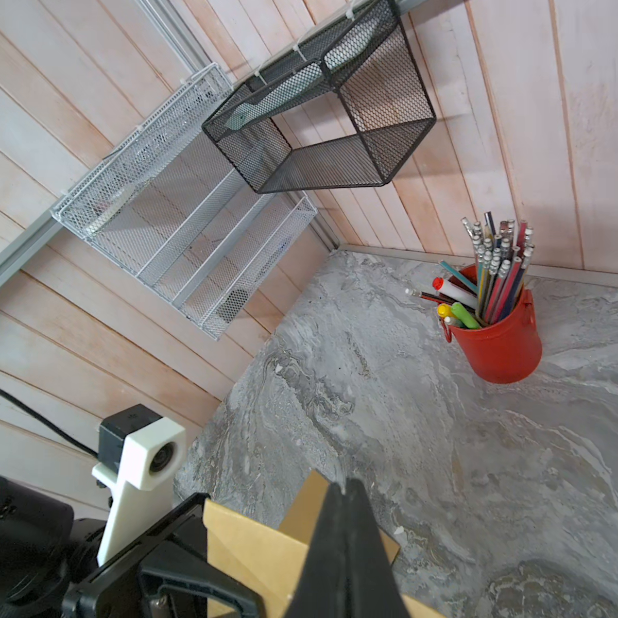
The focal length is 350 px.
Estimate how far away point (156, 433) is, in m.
0.22
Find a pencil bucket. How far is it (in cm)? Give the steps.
Position in the image: (503, 348)
Endpoints: (469, 361), (536, 328)
Apparent span = √((536 - 469)² + (361 - 328)²) = 75 px
Actual span ≈ 8.5 cm
Distance from the camera = focal length × actual span / apparent span = 350 × 8.5 / 75 = 39.7 cm
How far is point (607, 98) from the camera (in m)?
0.35
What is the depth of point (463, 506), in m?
0.39
